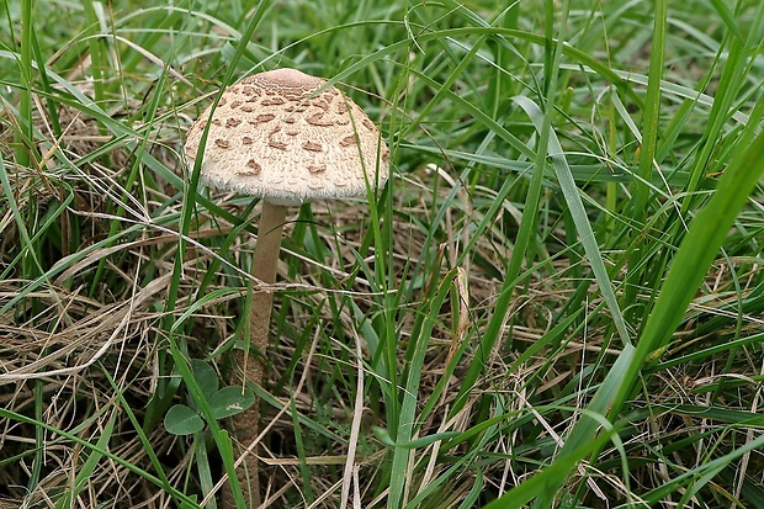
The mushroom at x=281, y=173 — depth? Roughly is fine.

46cm

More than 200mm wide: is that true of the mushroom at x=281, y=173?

nope

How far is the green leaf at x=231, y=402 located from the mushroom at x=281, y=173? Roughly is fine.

11cm

